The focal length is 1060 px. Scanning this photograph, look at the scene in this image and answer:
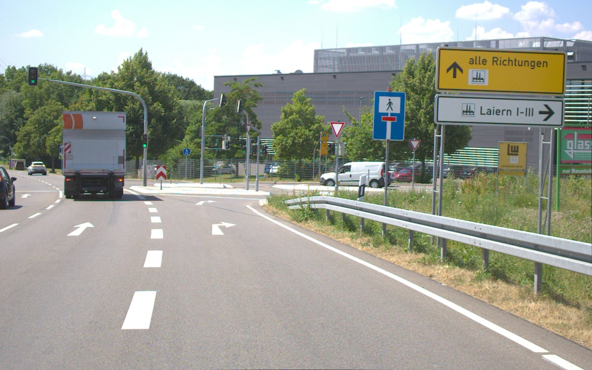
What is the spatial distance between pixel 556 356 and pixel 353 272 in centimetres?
661

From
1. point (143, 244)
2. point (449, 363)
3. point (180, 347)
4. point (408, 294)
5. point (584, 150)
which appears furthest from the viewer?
point (584, 150)

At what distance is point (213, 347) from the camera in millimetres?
8909

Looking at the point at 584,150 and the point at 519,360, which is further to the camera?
the point at 584,150

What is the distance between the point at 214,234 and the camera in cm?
2280

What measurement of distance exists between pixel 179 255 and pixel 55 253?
6.99 feet

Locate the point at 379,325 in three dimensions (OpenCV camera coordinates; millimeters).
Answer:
(817, 1375, 10117)

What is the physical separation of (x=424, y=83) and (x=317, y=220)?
54145mm

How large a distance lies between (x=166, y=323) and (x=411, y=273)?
18.5 feet

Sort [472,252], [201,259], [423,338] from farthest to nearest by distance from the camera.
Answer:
[201,259] → [472,252] → [423,338]

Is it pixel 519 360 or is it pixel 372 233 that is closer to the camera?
pixel 519 360

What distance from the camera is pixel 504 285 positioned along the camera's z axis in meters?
13.2

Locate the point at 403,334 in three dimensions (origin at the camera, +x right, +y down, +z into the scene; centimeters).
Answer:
(99, 138, 960)

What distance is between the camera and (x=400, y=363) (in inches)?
322

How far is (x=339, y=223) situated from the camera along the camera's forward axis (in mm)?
25556

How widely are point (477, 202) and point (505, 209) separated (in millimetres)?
3388

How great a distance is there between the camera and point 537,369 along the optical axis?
803 cm

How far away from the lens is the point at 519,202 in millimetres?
40577

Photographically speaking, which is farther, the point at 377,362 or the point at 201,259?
the point at 201,259

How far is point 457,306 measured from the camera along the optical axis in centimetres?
1146

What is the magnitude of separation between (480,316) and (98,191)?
119 feet

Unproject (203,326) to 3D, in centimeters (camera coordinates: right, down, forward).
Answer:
(-86, 137, 997)

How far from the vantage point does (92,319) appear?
10.3 m
